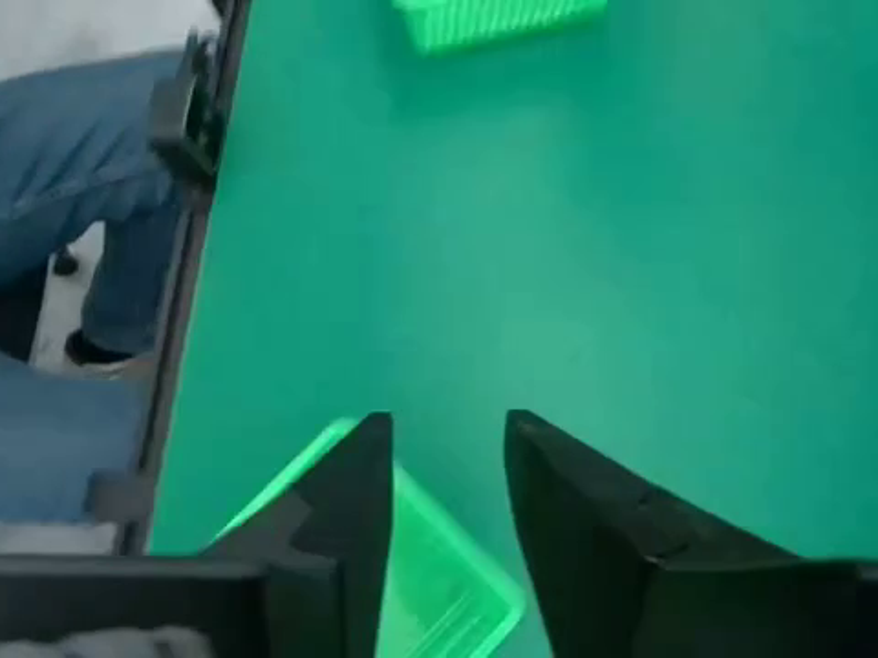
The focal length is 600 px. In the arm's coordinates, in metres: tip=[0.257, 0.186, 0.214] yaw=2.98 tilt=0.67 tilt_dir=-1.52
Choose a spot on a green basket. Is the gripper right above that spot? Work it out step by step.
Green basket: pixel (443, 35)
Going straight down, the gripper lands at: (479, 489)
Error right in the image ~ -0.011 m
Error up in the image ~ 0.274 m
Image right, in the arm's axes = (cos(yaw), sin(yaw)) = (cos(2.98), sin(2.98)) = (-0.987, 0.161)
Image up, in the arm's axes = (-sin(yaw), cos(yaw)) = (-0.161, -0.987)
Move = error right * image right + error up * image up = -0.011 * (-0.987, 0.161) + 0.274 * (-0.161, -0.987) = (-0.033, -0.272) m
New position = tip + move = (0.257, 0.186) + (-0.033, -0.272) = (0.224, -0.086) m
Distance to move = sqrt((-0.033)**2 + (-0.272)**2) = 0.274 m
Lined up (within 0.02 m)? 0.274 >= 0.02, so no
